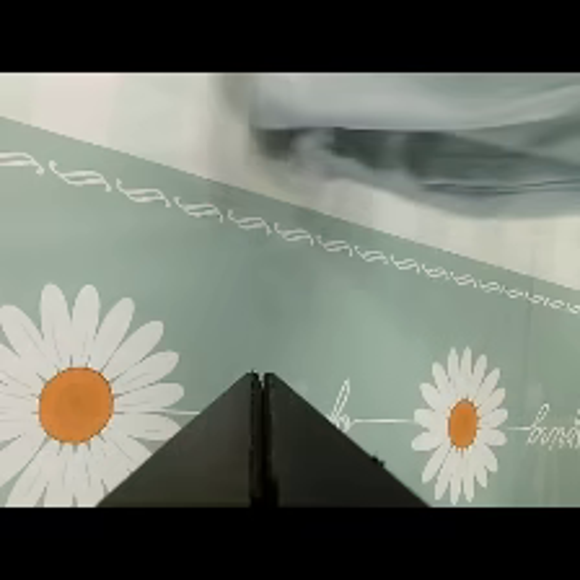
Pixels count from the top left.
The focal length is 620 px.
Query: Which sits further from the lens, the spot at pixel (x=381, y=190) or the spot at pixel (x=19, y=148)?
Result: the spot at pixel (x=381, y=190)
Query: Which sits further from the lens, the spot at pixel (x=260, y=278) or the spot at pixel (x=37, y=146)?
Result: the spot at pixel (x=260, y=278)
Query: Which sits further from the lens, the spot at pixel (x=24, y=221) or the spot at pixel (x=231, y=198)?
Result: the spot at pixel (x=231, y=198)
Query: Could you estimate how far the spot at pixel (x=376, y=420) is from the camera (cm)?
Result: 43.2 cm
Query: What is the direct line distance between the spot at pixel (x=376, y=420) and the spot at pixel (x=260, y=278) (cm)?
Result: 13.8 cm
Query: How far apart, point to point, are the spot at pixel (x=37, y=146) and the spot at pixel (x=19, y=148) (cm)?
Result: 0.9 cm
